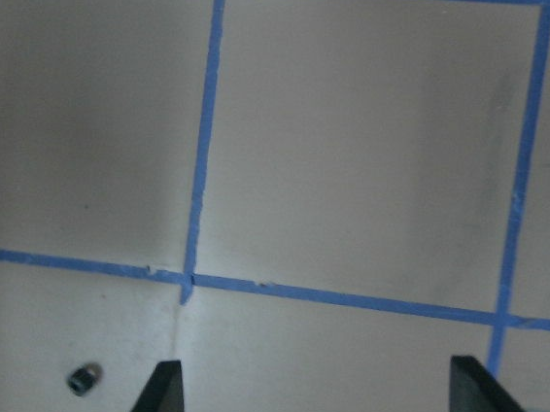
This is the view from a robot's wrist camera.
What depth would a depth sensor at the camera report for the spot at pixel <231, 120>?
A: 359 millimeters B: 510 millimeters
A: 359 millimeters
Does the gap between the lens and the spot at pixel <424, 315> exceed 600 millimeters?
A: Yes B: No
B: No
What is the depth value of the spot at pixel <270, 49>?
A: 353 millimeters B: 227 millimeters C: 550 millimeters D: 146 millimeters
A: 353 millimeters
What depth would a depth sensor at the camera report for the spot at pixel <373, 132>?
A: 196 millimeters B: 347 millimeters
B: 347 millimeters
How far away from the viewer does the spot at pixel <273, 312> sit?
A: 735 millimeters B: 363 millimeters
B: 363 millimeters
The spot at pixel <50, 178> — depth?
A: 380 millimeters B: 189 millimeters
A: 380 millimeters
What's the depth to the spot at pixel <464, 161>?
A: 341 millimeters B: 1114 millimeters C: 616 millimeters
A: 341 millimeters
